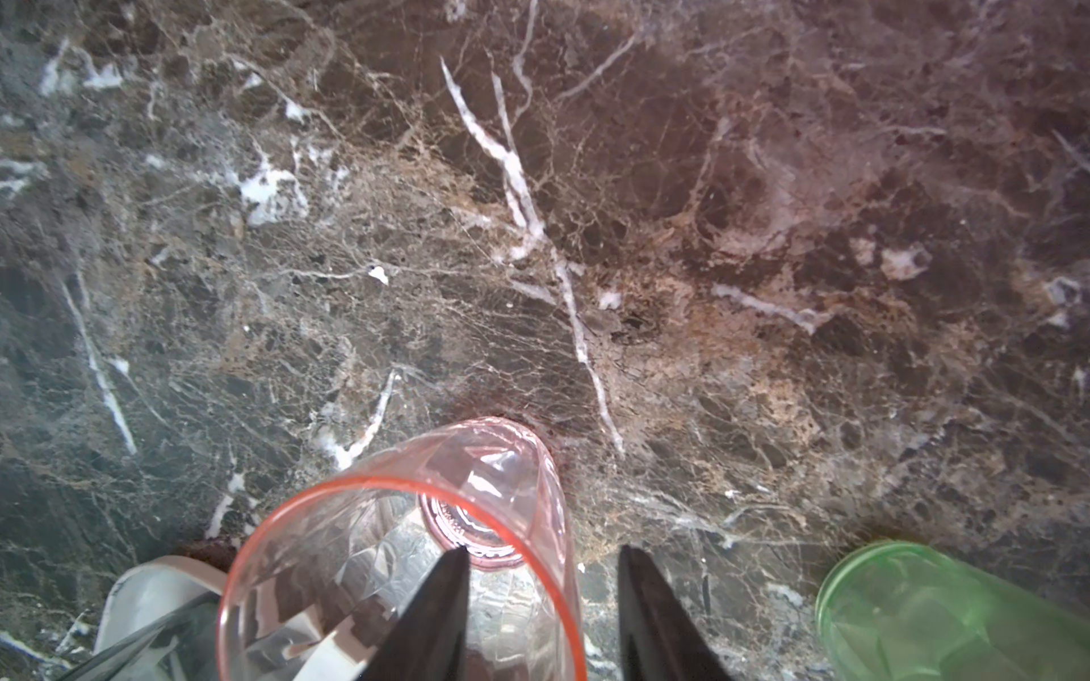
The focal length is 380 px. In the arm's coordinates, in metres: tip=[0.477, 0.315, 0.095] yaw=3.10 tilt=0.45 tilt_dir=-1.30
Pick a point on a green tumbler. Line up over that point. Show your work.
Green tumbler: pixel (891, 599)
Going straight down, the gripper lands at: (561, 468)
Error right in the picture ≈ 0.122 m
Error up in the picture ≈ -0.036 m
Picture right, in the arm's axes = (cos(yaw), sin(yaw)) = (cos(3.10), sin(3.10)) = (-0.999, 0.042)
Picture up, in the arm's axes = (-sin(yaw), cos(yaw)) = (-0.042, -0.999)
Move = error right × picture right + error up × picture up = 0.122 × (-0.999, 0.042) + (-0.036) × (-0.042, -0.999) = (-0.120, 0.041) m
Target = tip + move = (0.477, 0.315) + (-0.120, 0.041) = (0.357, 0.356) m
Distance to move = √((-0.120)² + 0.041²) = 0.127 m
Lined up before the move (within 0.02 m)? 0.127 ≥ 0.02, so no
